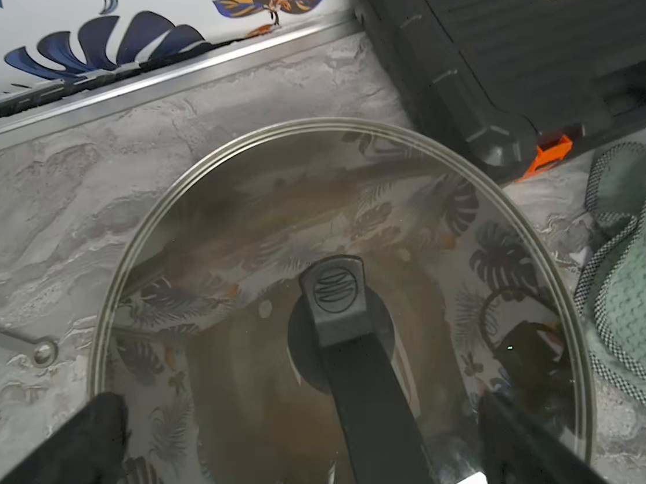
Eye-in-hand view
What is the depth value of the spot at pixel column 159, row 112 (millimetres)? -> 398
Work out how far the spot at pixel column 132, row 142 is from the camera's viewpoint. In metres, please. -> 0.387
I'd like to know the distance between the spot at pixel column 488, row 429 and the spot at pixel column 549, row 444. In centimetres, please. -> 2.1
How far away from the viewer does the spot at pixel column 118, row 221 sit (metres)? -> 0.363
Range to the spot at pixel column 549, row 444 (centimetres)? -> 8.2
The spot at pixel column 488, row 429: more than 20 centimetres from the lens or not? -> no
